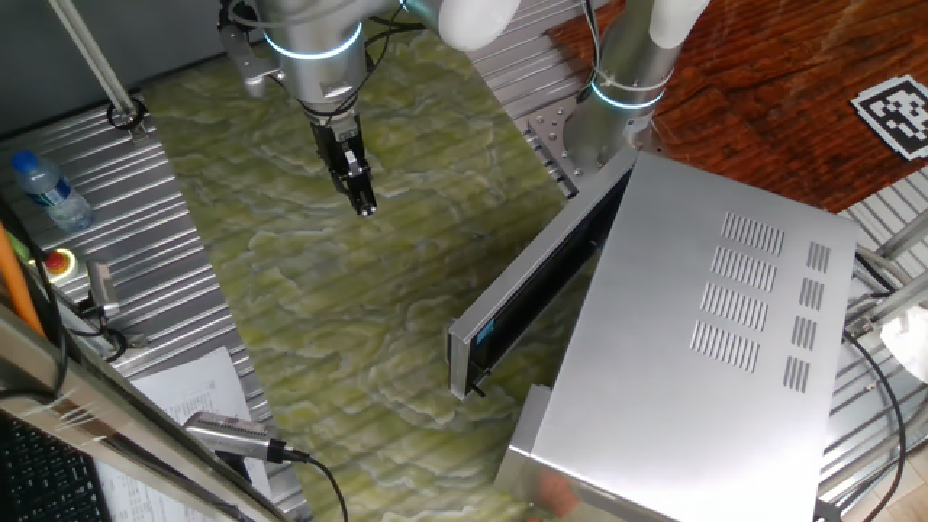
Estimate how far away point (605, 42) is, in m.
1.03
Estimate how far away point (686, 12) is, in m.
0.91
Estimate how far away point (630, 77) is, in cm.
102.7
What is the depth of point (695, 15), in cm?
93.7
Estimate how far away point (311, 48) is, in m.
0.67
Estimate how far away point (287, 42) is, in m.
0.67
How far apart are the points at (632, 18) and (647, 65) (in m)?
0.08
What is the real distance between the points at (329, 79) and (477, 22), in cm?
17.9
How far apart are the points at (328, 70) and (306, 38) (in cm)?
4.9
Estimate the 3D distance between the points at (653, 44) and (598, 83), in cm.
13.6
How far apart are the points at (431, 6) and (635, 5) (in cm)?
41.8
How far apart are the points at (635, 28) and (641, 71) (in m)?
0.08
